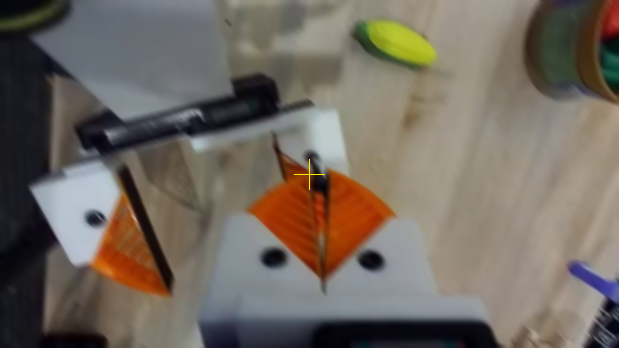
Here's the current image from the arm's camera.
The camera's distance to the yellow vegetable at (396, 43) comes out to 35 centimetres.
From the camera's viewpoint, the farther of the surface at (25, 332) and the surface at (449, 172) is the surface at (25, 332).
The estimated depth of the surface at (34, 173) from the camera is 118 centimetres.
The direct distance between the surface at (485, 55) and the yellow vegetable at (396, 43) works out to 12 centimetres.
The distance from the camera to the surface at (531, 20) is 40 centimetres.
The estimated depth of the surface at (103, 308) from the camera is 41 centimetres.
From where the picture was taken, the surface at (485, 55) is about 40 centimetres away.
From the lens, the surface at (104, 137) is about 18 centimetres away.
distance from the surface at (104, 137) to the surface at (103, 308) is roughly 33 centimetres
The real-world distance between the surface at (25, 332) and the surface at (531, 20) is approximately 175 centimetres.
